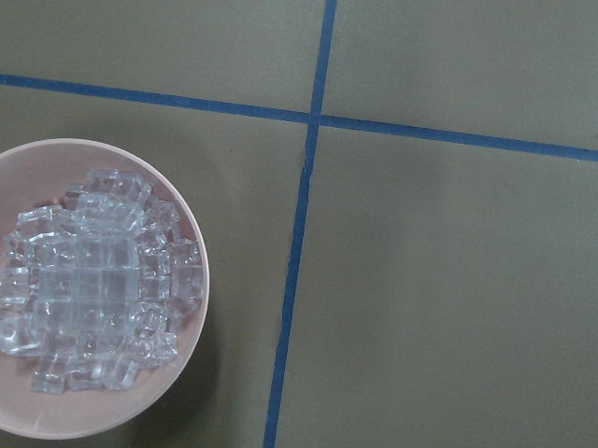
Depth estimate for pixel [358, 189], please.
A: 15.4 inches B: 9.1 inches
A
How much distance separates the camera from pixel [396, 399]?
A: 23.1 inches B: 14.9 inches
B
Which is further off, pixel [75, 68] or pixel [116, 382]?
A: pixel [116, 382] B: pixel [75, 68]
B
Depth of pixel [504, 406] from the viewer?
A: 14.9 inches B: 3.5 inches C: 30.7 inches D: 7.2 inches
A
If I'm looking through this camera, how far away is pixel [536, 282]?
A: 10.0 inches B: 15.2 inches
B
